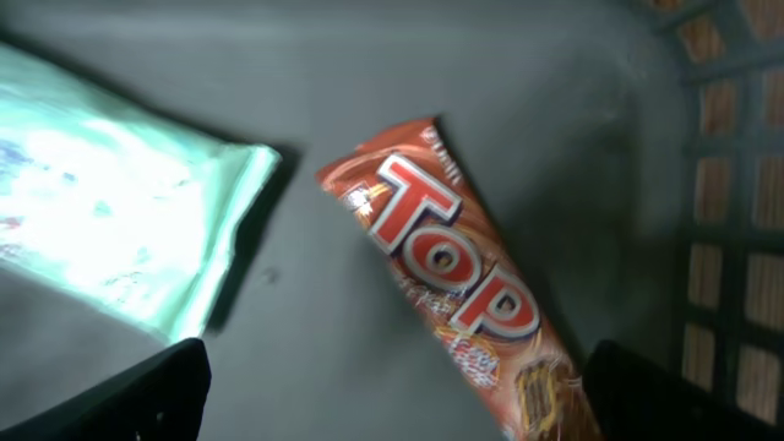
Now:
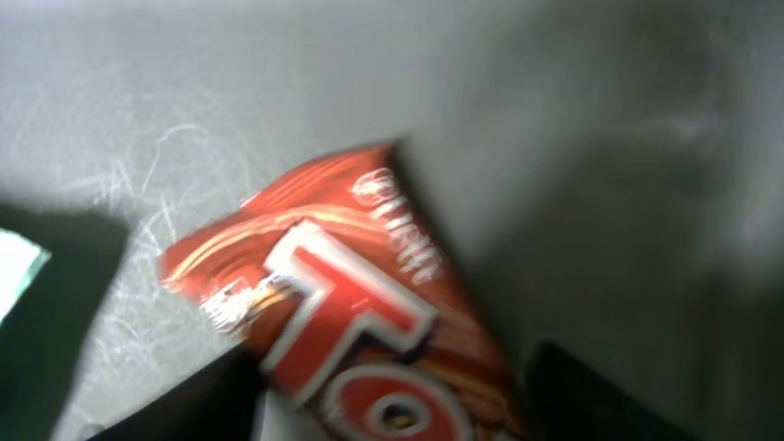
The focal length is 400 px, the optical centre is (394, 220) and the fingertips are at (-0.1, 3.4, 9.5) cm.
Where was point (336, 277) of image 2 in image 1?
[411, 180]
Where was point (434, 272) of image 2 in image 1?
[460, 179]
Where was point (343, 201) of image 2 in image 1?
[416, 142]
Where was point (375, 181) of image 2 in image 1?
[432, 132]
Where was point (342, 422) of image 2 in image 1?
[413, 262]
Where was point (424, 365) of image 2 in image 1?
[457, 227]
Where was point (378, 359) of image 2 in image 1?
[433, 223]
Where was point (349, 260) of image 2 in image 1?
[419, 171]
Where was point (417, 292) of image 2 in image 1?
[452, 189]
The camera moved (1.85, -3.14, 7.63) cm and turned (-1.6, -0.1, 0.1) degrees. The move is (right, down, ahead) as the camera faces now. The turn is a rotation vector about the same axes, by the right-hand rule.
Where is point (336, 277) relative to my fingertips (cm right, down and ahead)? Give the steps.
Match in image 1: (411, 180)
Lens distortion: small
With the camera's turn undone = (411, 180) rotated by (1.6, 0.1, -0.1) degrees = (412, 169)
Shift in y = 169 - 277 = -108 px
Pixels from centre = 169 - 220 = -51 px
Depth = (focal length * move down - pixels from centre * move ahead) / shift = (400 * (-3.14) - (-51) * 7.63) / (-108) = (-1256 - (-389.13)) / (-108) = -866.87 / (-108) = 8.0 cm
Right of the camera = (x - centre x) * depth / focal length = (336 - 394) * 8.0 / 400 = -1.2 cm
Down from the camera = (y - centre y) * depth / focal length = (277 - 220) * 8.0 / 400 = 1.1 cm
Offset = (right, down, depth) - fingertips = (-1.2, 1.1, 8.0) - (-0.1, 3.4, 9.5) = (-1.1, -2.3, -1.5) cm
Would closing now pinch that exact spot? no
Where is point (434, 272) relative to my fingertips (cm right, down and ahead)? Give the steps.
Match in image 1: (460, 179)
Lens distortion: small
With the camera's turn undone = (460, 179) rotated by (1.6, 0.1, -0.1) degrees = (461, 168)
Shift in y = 168 - 272 = -104 px
Pixels from centre = 168 - 220 = -52 px
Depth = (focal length * move down - pixels from centre * move ahead) / shift = (400 * (-3.14) - (-52) * 7.63) / (-104) = (-1256 - (-396.76)) / (-104) = -859.24 / (-104) = 8.3 cm
Right of the camera = (x - centre x) * depth / focal length = (434 - 394) * 8.3 / 400 = 0.8 cm
Down from the camera = (y - centre y) * depth / focal length = (272 - 220) * 8.3 / 400 = 1.1 cm
Offset = (right, down, depth) - fingertips = (0.8, 1.1, 8.3) - (-0.1, 3.4, 9.5) = (0.9, -2.3, -1.2) cm
Would closing now pinch that exact spot? no
